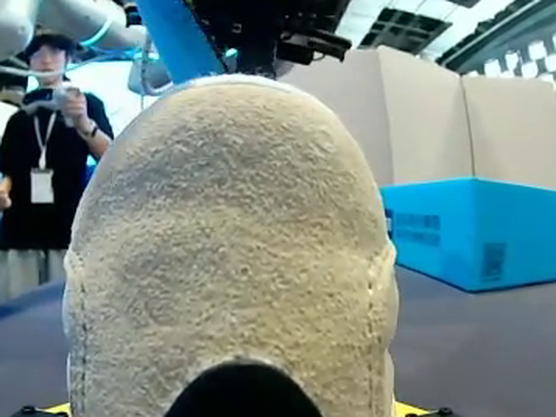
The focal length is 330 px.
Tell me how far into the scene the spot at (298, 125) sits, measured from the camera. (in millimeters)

72 millimeters.

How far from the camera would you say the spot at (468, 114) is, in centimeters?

207.6 centimeters.

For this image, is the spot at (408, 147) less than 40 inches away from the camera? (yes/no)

No.

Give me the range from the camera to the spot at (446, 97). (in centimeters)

199.0 centimeters.

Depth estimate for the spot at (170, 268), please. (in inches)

2.3 inches.

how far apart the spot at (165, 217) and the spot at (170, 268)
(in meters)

0.011 meters.

